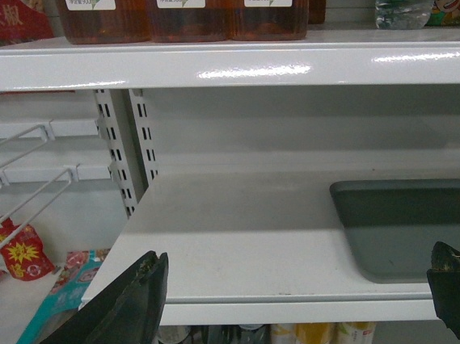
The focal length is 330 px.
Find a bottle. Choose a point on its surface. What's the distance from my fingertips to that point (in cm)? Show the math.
Where the fingertips would meet: at (294, 256), depth ≈ 10.0 cm
Bottle: at (252, 336), depth ≈ 59.5 cm
Forward = object depth − fingertip depth = 59.5 − 10.0 = 49.5 cm
Right of the fingertips ≈ -3.4 cm
Down from the fingertips ≈ 26.1 cm
Straight-line distance = √(forward² + right² + down²) = √(49.5² + (-3.4)² + 26.1²) = 56.1 cm
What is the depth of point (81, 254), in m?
0.78
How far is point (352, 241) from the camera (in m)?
0.49
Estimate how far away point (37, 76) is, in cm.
23.7
